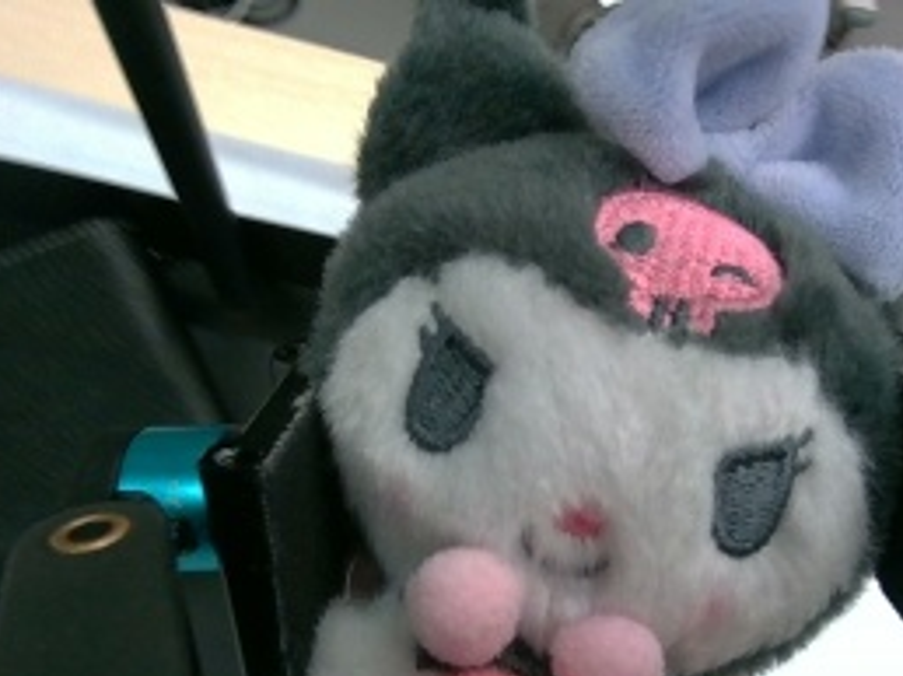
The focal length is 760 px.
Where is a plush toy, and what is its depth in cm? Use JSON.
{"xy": [631, 281], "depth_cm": 8.0}
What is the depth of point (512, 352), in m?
0.08
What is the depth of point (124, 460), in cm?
8.3
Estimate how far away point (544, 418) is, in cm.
7.7
